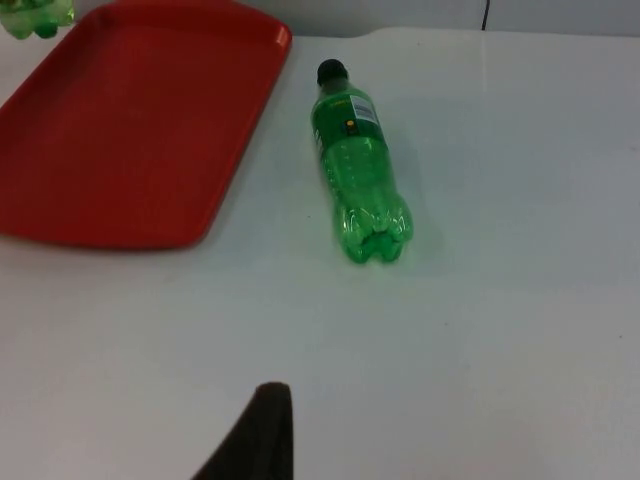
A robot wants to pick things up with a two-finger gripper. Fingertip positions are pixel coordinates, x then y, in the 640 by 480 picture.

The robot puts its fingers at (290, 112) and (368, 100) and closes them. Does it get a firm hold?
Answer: No

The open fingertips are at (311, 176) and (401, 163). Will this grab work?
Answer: Yes

